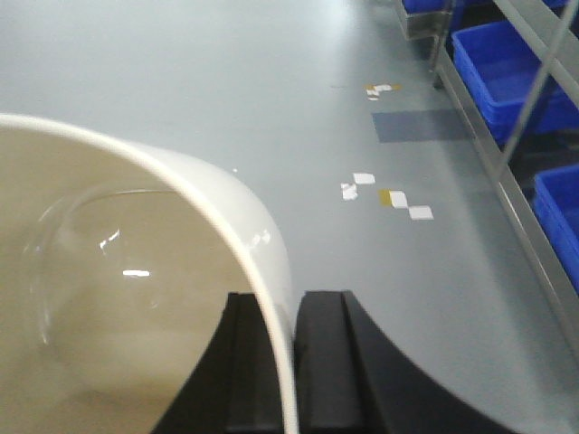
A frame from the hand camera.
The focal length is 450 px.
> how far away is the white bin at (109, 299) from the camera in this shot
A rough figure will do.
Roughly 0.2 m.
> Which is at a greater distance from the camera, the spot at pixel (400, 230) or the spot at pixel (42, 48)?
The spot at pixel (42, 48).
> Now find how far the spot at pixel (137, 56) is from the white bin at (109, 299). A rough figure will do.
Roughly 2.2 m.
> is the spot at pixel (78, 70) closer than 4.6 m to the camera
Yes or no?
Yes.
